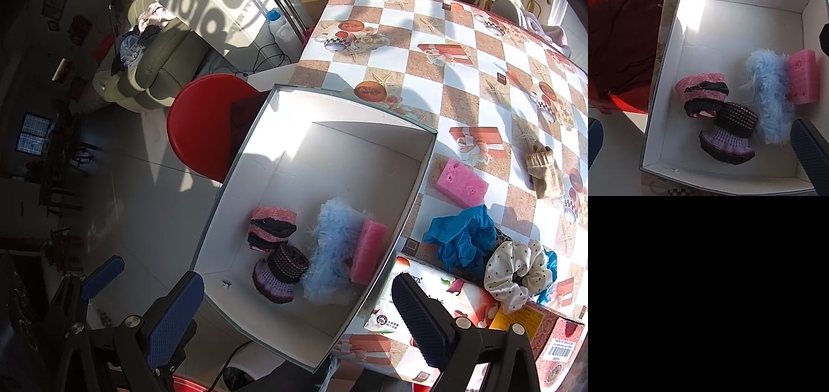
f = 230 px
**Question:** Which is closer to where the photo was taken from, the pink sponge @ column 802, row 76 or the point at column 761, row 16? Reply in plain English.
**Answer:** That's the pink sponge @ column 802, row 76.

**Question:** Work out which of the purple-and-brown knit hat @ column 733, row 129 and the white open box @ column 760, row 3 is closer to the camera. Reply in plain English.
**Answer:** I'd say the purple-and-brown knit hat.

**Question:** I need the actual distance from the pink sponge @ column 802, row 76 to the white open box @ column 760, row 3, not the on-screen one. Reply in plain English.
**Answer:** Roughly 6.2 inches.

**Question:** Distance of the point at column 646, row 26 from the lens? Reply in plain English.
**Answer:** It's 23.7 inches away.

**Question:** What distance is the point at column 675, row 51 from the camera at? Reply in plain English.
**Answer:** Approximately 11.7 inches.

